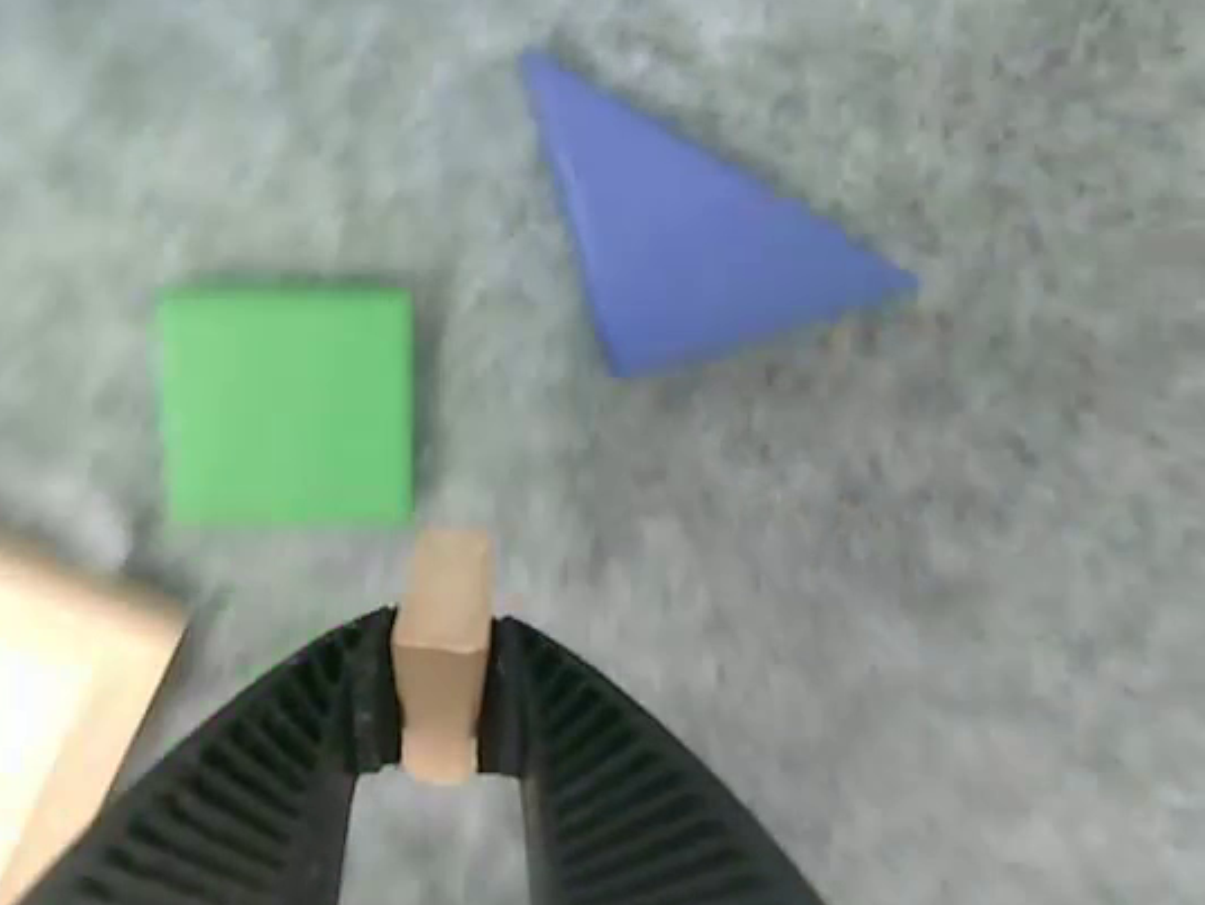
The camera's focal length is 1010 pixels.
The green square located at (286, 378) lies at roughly 6in from the camera.
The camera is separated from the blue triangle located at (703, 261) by 6in.
